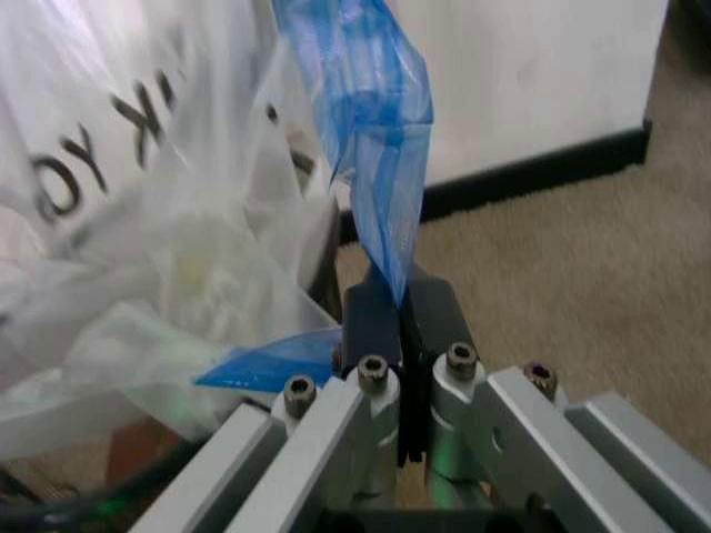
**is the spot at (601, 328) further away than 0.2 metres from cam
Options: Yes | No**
Yes

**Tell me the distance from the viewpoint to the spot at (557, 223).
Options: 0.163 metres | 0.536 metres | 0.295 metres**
0.536 metres

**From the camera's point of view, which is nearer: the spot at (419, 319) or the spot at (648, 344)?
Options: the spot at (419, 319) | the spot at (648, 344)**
the spot at (419, 319)

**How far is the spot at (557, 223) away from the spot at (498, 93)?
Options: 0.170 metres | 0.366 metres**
0.170 metres

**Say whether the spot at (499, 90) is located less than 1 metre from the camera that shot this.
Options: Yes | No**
Yes

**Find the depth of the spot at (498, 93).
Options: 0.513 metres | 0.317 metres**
0.513 metres

